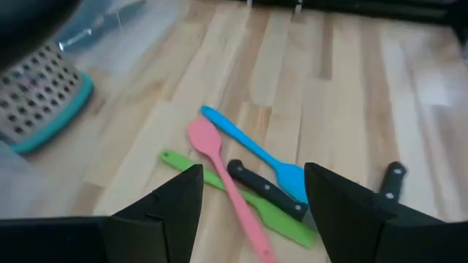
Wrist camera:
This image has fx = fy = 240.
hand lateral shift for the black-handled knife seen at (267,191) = right by 26 mm
